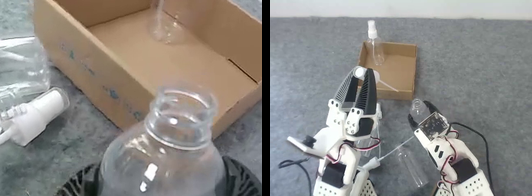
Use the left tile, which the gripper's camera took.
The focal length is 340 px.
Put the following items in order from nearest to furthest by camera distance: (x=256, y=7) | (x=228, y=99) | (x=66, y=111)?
(x=66, y=111) < (x=228, y=99) < (x=256, y=7)

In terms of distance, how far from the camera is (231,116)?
258 mm

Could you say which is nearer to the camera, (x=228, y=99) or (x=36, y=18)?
(x=36, y=18)

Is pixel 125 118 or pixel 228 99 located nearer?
pixel 125 118

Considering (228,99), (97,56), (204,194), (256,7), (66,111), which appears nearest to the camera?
(204,194)

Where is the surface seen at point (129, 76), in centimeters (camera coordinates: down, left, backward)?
(-1.4, 0.1, -22.0)

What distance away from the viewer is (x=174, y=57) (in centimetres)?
34.3

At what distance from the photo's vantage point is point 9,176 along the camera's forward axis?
0.737 feet

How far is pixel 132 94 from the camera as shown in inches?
9.01

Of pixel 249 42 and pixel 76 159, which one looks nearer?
pixel 76 159

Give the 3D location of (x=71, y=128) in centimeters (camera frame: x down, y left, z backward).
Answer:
(2.2, 4.3, -25.9)

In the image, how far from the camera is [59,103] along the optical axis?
10.07 inches

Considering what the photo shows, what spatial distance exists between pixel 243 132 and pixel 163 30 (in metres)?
0.13

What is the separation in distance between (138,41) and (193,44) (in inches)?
2.36

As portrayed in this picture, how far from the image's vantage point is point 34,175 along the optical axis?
0.748 feet

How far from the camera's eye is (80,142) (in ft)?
0.83

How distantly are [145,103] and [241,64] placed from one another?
163 millimetres

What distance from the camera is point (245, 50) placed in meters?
0.33

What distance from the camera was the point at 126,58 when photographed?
32.5cm

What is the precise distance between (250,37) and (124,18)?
5.19 inches

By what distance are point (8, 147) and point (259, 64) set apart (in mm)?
233

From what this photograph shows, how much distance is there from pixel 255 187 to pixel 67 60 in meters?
0.19

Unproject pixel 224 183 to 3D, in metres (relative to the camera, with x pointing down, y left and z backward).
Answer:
(0.030, -0.032, -0.117)
